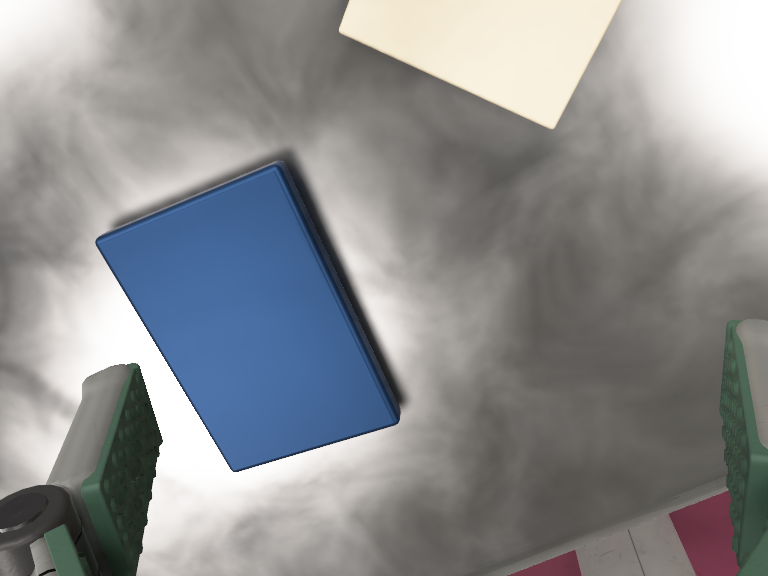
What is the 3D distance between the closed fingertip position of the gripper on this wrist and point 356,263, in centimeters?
12.5

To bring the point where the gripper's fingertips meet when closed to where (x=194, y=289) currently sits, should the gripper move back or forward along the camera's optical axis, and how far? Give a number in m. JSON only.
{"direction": "forward", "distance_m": 0.117}

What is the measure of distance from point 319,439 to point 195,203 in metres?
0.122

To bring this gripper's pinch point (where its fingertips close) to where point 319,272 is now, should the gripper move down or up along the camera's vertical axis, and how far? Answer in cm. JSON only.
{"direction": "up", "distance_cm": 3.0}

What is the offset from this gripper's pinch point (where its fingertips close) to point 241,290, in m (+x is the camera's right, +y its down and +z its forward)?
(-0.070, -0.023, 0.115)

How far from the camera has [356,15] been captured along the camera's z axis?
9.19 inches

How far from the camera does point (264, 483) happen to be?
0.327 metres

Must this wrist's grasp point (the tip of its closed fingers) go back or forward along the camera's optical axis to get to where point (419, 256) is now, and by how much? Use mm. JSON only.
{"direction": "forward", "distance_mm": 115}

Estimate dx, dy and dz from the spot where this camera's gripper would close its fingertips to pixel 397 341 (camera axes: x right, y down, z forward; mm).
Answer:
(-3, 1, 131)

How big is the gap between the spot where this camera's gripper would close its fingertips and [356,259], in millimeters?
125

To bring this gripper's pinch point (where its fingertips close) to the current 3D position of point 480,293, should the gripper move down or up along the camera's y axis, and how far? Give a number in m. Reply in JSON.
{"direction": "up", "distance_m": 0.021}

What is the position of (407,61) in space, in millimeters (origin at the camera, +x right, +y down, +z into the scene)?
(9, -85, 238)

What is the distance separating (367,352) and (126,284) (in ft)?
0.357

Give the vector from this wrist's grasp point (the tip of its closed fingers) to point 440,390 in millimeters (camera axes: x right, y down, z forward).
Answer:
(17, 24, 139)

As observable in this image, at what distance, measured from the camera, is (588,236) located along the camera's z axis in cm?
26.1

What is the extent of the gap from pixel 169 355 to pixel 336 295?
0.084m

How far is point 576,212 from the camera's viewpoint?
25.8 centimetres

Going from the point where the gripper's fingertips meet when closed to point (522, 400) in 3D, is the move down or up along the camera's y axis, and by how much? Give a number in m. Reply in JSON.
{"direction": "down", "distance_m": 0.028}

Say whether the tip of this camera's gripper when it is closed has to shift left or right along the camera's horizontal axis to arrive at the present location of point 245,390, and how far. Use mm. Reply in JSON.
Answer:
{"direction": "left", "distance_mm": 72}

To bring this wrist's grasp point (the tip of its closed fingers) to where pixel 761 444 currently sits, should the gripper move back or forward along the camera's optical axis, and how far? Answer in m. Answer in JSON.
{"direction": "back", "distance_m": 0.053}
